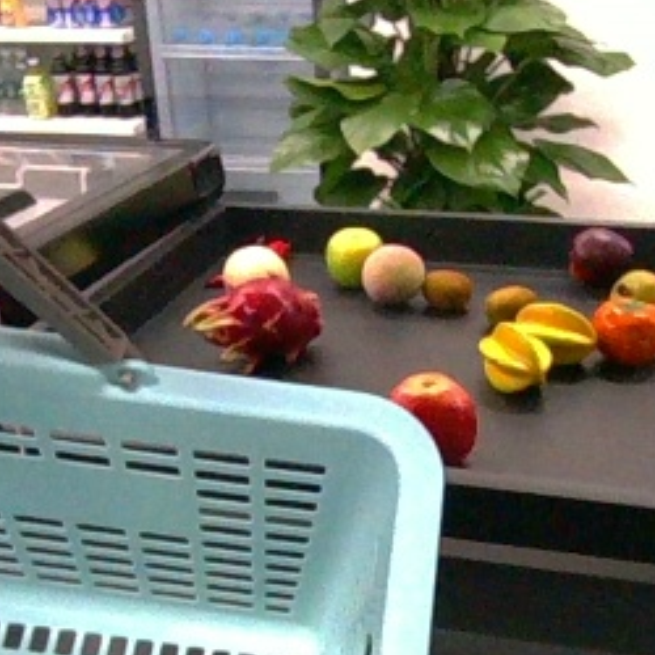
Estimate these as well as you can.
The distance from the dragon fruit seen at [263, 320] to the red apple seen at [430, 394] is 25.9cm.
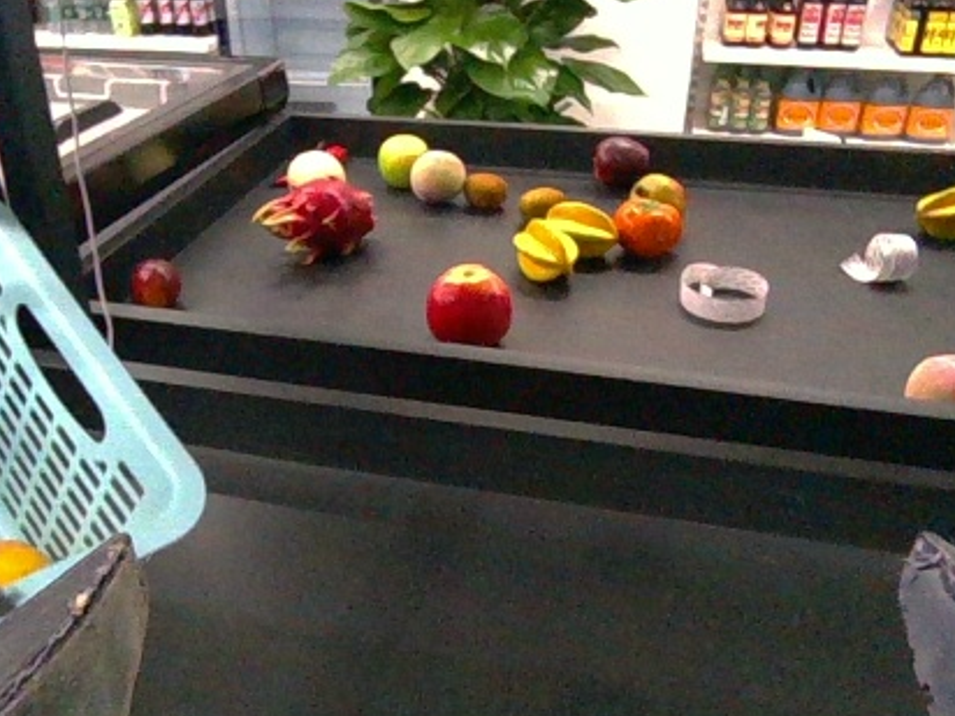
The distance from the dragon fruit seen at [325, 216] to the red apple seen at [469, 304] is 27.7cm.
